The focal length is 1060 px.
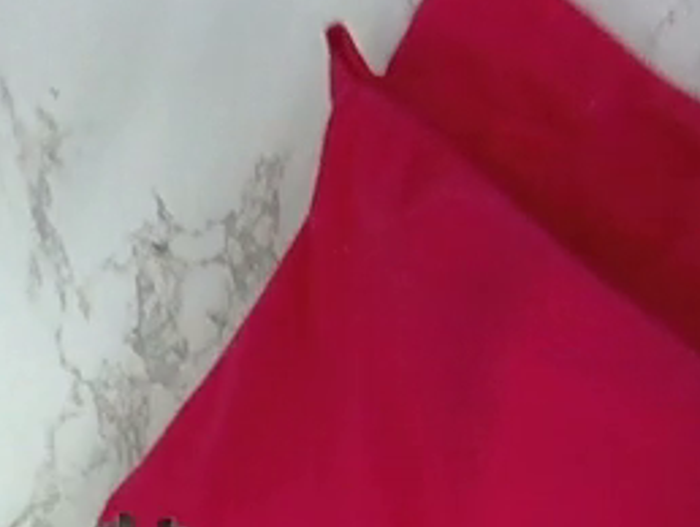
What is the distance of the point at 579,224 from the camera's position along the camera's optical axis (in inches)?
12.64

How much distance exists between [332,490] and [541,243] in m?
0.095

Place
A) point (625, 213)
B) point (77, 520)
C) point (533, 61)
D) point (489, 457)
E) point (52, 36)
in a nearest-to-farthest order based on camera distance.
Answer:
1. point (489, 457)
2. point (625, 213)
3. point (533, 61)
4. point (77, 520)
5. point (52, 36)

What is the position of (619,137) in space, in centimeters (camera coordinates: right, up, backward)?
(7.4, 3.4, -32.4)

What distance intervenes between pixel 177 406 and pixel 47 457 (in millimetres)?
63

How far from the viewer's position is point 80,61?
1.416ft

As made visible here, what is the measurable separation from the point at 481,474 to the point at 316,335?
6.9 centimetres

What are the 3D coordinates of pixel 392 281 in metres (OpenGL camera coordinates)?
(0.011, -0.006, -0.316)

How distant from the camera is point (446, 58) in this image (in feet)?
1.144

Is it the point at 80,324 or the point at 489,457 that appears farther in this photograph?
the point at 80,324

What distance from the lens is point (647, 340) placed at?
10.70 inches

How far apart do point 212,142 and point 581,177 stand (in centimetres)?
13.9

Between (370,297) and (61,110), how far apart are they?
0.595 ft

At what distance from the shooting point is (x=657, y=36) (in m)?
0.343

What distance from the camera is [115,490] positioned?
0.362 meters

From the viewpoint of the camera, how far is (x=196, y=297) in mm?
387

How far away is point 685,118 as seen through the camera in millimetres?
321

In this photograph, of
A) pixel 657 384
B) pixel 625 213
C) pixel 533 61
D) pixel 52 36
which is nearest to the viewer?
pixel 657 384

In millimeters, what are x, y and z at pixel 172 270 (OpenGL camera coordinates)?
(-66, -2, -394)

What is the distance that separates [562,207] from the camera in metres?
0.324

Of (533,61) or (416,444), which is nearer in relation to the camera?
(416,444)

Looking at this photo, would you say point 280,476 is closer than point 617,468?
No

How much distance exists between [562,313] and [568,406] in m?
0.024
